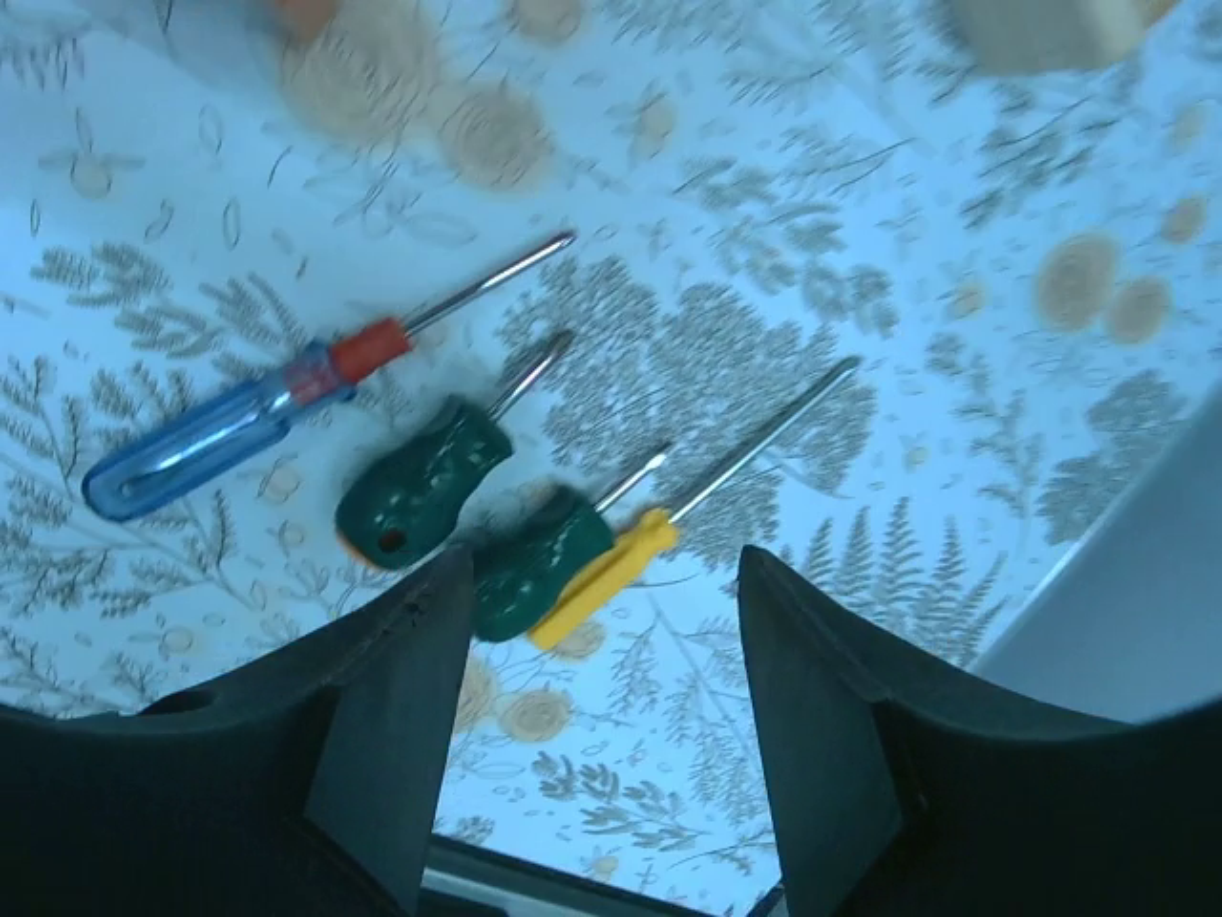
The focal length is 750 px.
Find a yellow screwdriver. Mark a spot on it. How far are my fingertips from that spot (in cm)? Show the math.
Where the fingertips would meet: pixel (604, 563), depth ≈ 14.9 cm
Yellow screwdriver: pixel (608, 574), depth ≈ 27.4 cm
Forward = object depth − fingertip depth = 27.4 − 14.9 = 12.5 cm
Right of the fingertips ≈ 0.0 cm
Down from the fingertips ≈ 2.0 cm
Distance = √(forward² + right² + down²) = √(12.5² + 0.0² + 2.0²) = 12.7 cm
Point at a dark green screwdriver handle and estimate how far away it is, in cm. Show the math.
Position in the image: (401, 507)
Opposite edges: (357, 552), (489, 420)
Size in the image = √((489 − 357)² + (552 − 420)²) = 187 px
Actual size ≈ 5.6 cm
Depth = focal length × actual size / size in the image = 750 × 5.6 / 187 = 22.5 cm
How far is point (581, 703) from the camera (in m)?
0.317
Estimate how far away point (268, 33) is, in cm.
19.7
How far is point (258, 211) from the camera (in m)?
0.212
